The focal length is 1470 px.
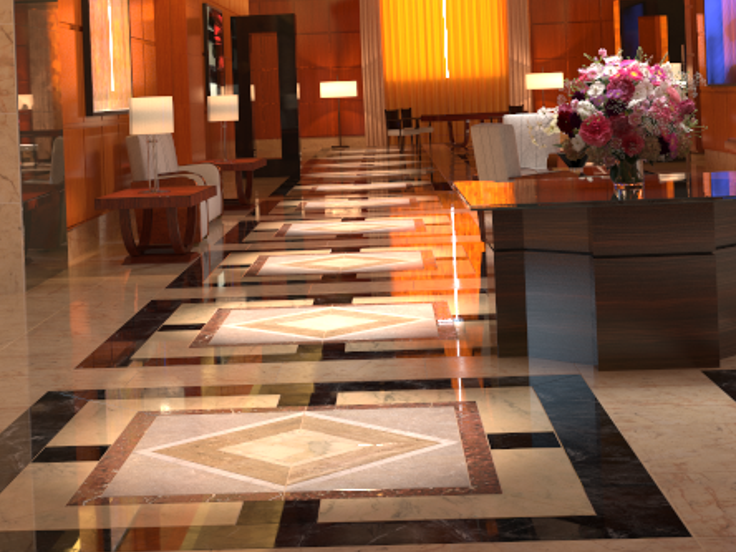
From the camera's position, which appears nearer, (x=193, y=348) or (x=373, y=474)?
(x=373, y=474)

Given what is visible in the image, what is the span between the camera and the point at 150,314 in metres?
8.61

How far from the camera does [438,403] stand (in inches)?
233

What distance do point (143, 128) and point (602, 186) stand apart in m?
4.95

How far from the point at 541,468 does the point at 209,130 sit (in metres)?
16.2

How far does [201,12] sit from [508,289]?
14028mm

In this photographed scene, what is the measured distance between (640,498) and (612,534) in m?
0.38

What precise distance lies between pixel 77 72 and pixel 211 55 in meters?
8.92

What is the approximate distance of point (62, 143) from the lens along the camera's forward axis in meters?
11.0

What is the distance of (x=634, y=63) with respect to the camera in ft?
22.4

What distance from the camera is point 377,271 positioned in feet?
33.6

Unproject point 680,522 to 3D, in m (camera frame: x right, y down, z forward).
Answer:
(0.87, 0.68, 4.25)

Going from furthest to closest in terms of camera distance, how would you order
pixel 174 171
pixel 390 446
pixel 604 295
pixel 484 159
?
pixel 174 171 > pixel 484 159 > pixel 604 295 > pixel 390 446

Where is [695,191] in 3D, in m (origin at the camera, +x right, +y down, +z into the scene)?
(1.44, -0.38, 6.50)

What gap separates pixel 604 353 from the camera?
6.43m

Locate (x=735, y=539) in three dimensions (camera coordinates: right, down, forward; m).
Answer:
(0.98, 0.70, 4.09)

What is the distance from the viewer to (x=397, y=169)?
23185 mm

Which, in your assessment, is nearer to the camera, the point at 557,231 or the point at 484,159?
the point at 557,231

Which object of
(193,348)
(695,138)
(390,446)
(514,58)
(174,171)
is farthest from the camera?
(514,58)

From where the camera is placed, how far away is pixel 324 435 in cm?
544

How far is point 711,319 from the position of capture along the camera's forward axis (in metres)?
6.41

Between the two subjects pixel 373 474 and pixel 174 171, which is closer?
pixel 373 474

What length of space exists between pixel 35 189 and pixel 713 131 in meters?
12.1
